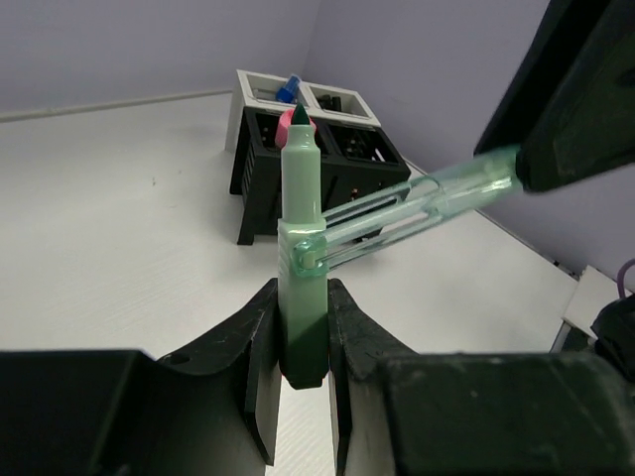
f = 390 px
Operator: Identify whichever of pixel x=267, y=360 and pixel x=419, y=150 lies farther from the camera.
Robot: pixel x=419, y=150
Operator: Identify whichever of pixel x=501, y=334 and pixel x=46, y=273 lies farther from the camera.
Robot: pixel x=501, y=334
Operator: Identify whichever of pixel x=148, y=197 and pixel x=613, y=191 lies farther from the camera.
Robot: pixel x=613, y=191
